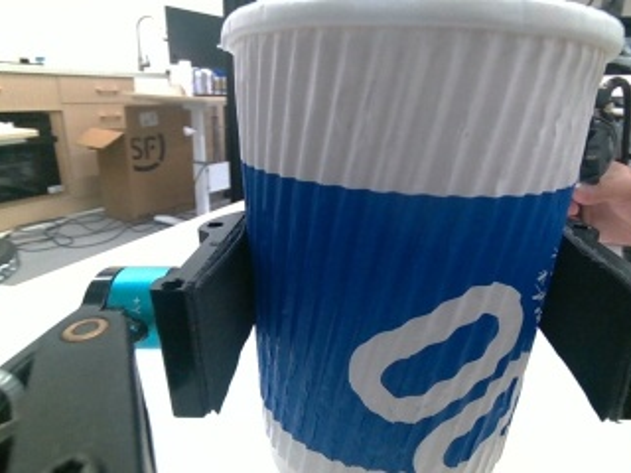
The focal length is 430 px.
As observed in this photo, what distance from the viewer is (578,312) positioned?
8.0 cm

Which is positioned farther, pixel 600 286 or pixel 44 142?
pixel 44 142

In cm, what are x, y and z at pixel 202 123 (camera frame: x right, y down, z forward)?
(-57.3, -57.9, 223.9)

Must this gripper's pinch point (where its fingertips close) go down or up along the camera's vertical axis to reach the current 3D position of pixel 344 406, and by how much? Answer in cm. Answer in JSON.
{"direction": "down", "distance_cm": 2.9}

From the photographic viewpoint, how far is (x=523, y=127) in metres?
0.059

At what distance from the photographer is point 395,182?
0.201ft

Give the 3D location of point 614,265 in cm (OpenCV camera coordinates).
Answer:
(5.4, 0.5, 7.3)

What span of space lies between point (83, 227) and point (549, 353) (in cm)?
261.6

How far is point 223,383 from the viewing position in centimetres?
8.4

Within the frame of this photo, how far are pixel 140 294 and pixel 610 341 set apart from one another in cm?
8.7

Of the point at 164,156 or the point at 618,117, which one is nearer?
the point at 618,117

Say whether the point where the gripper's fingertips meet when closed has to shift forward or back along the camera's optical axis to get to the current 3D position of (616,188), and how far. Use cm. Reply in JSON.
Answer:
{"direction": "forward", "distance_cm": 20.8}

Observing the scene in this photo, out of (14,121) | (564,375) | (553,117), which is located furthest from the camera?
(14,121)

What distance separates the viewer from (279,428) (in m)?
0.092

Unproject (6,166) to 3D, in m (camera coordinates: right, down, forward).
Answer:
(-1.615, -0.369, 2.386)

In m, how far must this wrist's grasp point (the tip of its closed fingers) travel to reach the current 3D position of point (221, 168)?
2.358

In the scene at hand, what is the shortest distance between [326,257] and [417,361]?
0.077 ft

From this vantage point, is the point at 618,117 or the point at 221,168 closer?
the point at 618,117

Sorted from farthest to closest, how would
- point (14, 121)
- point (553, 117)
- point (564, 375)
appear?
1. point (14, 121)
2. point (564, 375)
3. point (553, 117)

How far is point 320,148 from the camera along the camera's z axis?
6.4cm

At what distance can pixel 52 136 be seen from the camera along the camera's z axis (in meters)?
2.539

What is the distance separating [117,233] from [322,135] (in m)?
2.578

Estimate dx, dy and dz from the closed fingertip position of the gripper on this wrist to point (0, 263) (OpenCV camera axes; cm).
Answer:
(-73.7, 5.9, 93.2)

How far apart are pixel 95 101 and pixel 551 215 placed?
121.15 inches

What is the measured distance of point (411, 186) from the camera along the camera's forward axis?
0.200 feet

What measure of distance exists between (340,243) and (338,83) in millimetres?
24

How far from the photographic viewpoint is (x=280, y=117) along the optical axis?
67mm
